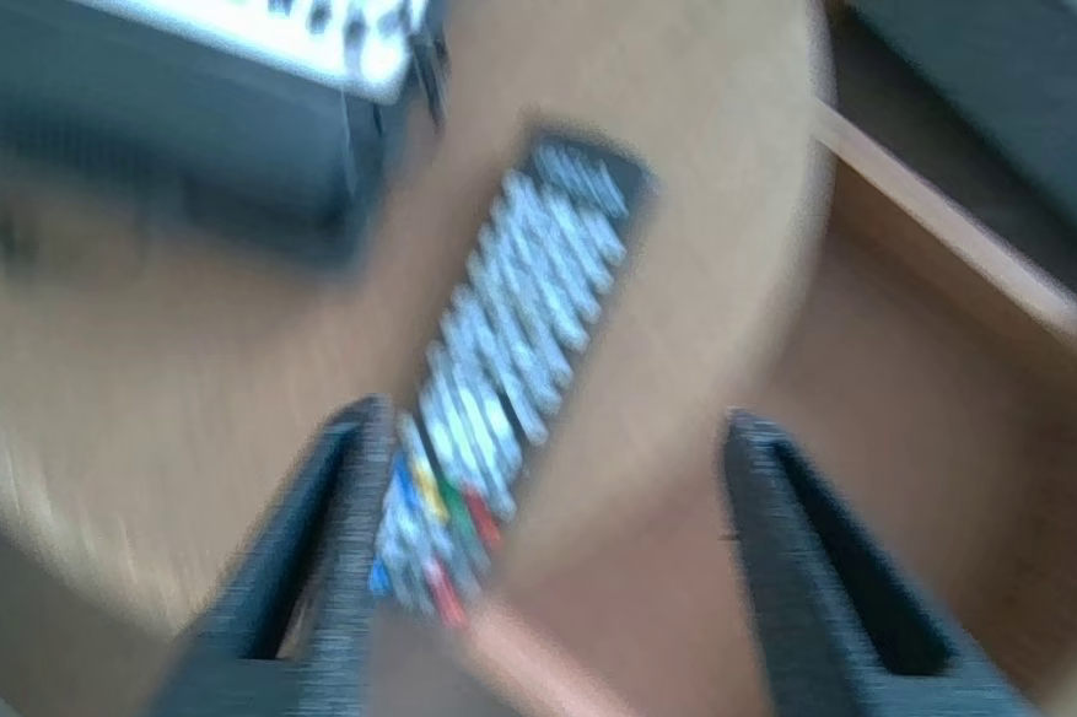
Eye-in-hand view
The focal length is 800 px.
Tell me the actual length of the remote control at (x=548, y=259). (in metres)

Approx. 0.189 m.

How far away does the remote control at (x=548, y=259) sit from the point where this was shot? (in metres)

Approx. 0.296 m.

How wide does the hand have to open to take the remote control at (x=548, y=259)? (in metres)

Approx. 0.055 m.

